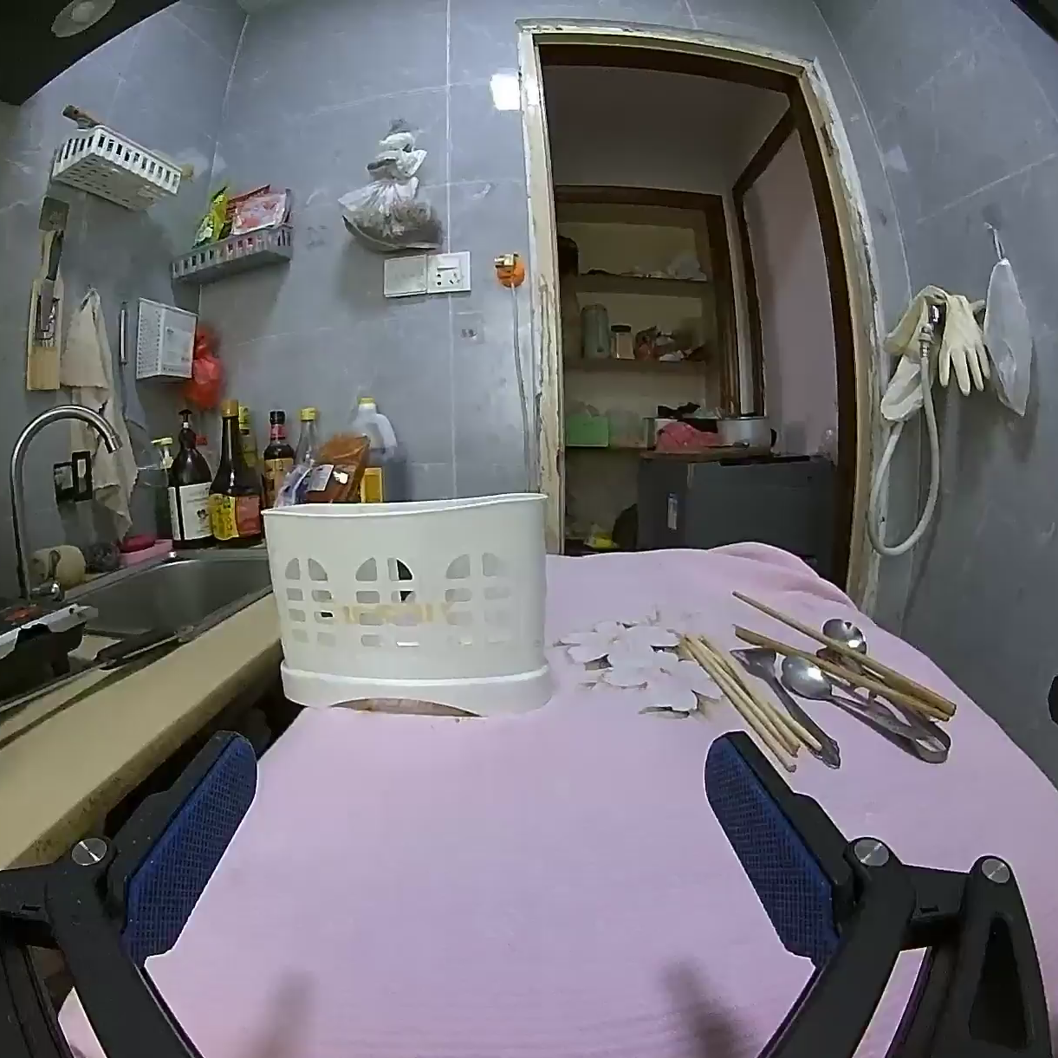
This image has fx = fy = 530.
Tell me which way the sink near column 169, row 593 should move sideways to be centred in the frame.
Answer: right
To reach the sink near column 169, row 593 in this image, which way should the pink cloth near column 489, row 866 go vertically?
Answer: up
In camera depth, does carrying the sink near column 169, row 593 to the pink cloth near column 489, row 866 take it farther from the lens or closer to the lens?
Answer: closer
